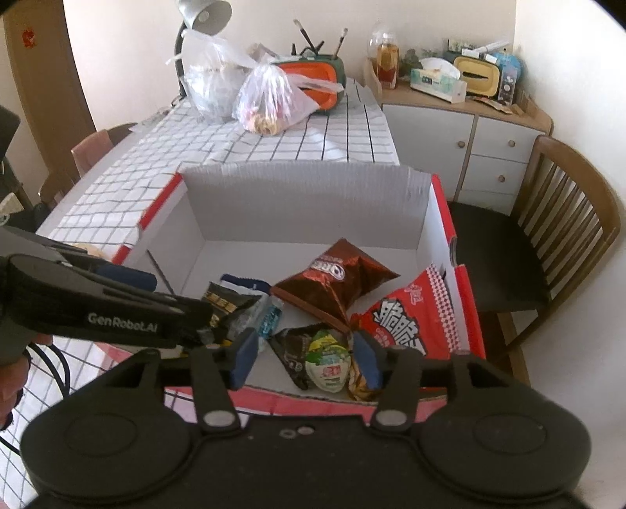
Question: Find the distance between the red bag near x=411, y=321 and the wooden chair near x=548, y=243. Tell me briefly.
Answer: Estimated: 828 millimeters.

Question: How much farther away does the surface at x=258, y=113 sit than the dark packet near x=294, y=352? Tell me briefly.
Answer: Estimated 331 millimeters.

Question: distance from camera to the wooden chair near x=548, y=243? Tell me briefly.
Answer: The camera is 671 millimeters from the wooden chair near x=548, y=243.

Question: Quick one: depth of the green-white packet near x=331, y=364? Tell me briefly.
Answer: Roughly 221 millimeters.

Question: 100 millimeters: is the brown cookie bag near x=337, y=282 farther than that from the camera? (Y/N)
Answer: Y

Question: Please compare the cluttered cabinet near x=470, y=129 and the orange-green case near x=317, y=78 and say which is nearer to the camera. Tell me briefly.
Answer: The orange-green case is nearer.

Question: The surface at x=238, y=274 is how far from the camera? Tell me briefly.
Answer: The depth is 329 millimeters.

